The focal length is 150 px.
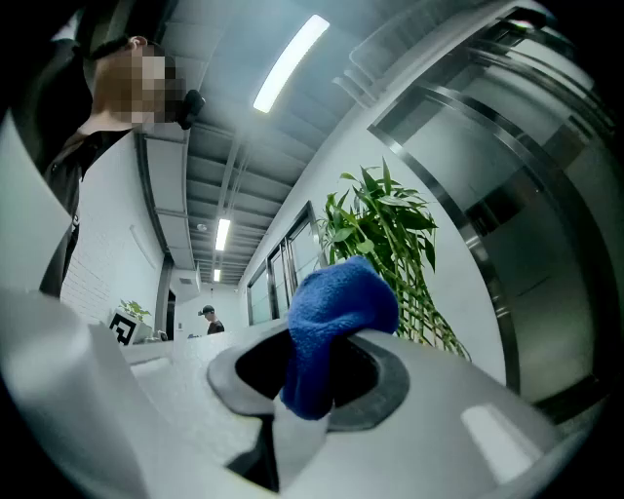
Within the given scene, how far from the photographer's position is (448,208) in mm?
677

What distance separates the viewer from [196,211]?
2468 millimetres

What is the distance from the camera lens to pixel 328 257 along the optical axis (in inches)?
61.80

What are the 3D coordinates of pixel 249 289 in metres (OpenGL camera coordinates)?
(-2.052, -1.352, -4.394)

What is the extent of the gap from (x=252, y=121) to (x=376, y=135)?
1552mm

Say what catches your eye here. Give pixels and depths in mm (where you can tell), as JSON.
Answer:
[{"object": "cloth", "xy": [331, 326], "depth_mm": 76}, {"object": "plant", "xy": [390, 245]}]

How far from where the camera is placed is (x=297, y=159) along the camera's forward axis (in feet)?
7.02

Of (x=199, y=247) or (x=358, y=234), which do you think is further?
(x=199, y=247)

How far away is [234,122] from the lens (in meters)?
1.42

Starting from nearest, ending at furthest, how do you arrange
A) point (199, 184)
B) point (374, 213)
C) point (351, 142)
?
point (374, 213) < point (351, 142) < point (199, 184)

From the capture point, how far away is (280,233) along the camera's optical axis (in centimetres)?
274.3

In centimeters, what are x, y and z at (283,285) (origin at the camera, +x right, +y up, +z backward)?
(-52.7, -65.7, -251.2)

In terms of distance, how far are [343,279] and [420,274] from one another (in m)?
0.61

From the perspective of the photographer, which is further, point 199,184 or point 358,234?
point 199,184

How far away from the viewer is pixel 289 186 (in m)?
2.54

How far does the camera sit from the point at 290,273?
2226 mm

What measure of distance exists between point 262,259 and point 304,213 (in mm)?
1906

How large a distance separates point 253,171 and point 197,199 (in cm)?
123.7
